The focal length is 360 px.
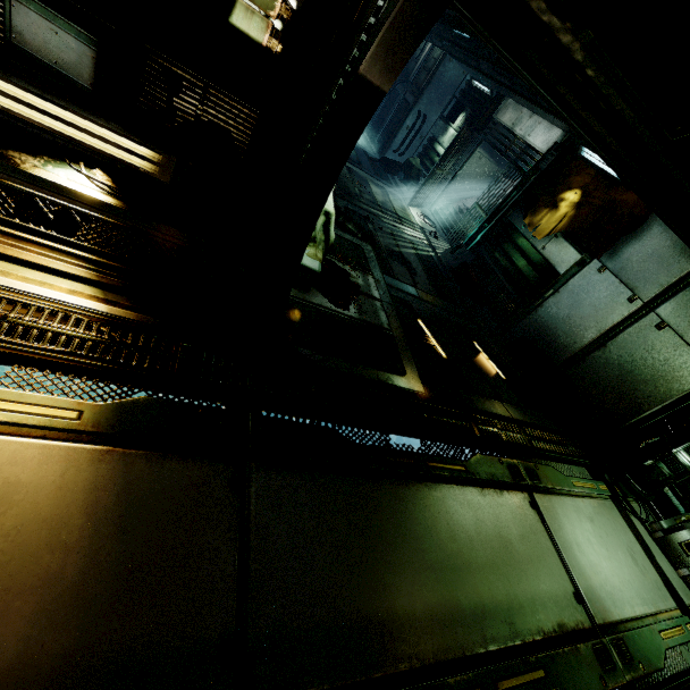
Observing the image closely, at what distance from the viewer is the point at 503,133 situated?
11869 millimetres

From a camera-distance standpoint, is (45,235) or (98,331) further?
(45,235)

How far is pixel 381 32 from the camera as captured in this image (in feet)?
8.01

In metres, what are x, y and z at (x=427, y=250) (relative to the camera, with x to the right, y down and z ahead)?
(2.52, -2.86, 11.00)

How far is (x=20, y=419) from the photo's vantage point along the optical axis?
2153 millimetres

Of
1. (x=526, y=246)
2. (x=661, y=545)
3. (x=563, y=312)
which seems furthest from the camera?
(x=526, y=246)

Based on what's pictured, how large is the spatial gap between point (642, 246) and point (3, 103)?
32.6ft

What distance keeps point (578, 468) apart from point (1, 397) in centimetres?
693

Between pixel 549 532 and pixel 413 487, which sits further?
pixel 549 532

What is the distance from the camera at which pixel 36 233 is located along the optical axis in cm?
298

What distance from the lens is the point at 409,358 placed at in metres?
5.02

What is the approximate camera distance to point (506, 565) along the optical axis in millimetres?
3457

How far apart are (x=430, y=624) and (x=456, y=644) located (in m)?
0.25

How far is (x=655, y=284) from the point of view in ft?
23.0

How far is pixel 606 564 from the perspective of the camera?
14.1 ft

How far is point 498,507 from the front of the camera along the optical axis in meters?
3.95

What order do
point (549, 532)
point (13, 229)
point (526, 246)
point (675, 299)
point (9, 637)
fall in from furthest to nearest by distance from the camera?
point (526, 246), point (675, 299), point (549, 532), point (13, 229), point (9, 637)

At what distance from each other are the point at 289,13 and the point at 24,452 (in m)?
4.61

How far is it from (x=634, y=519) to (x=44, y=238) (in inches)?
319

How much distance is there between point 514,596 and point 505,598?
0.45 feet

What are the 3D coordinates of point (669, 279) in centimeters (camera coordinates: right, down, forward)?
(619, -124, 683)

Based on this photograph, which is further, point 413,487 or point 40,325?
point 413,487

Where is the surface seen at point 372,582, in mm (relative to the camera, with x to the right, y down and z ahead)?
(212, 1755, 2657)
